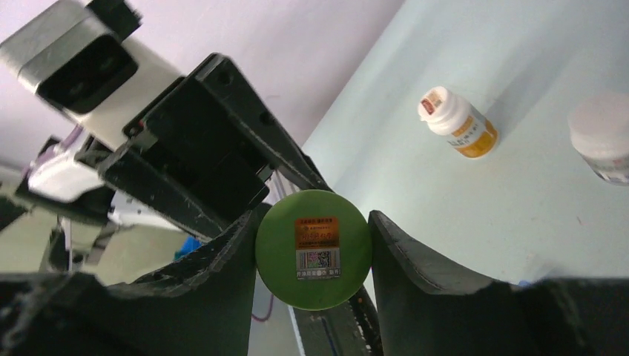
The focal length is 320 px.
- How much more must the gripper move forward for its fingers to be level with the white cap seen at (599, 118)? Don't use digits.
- one hundred three millimetres
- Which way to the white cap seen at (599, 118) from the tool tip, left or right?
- right
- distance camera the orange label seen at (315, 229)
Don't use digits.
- one hundred thirty millimetres
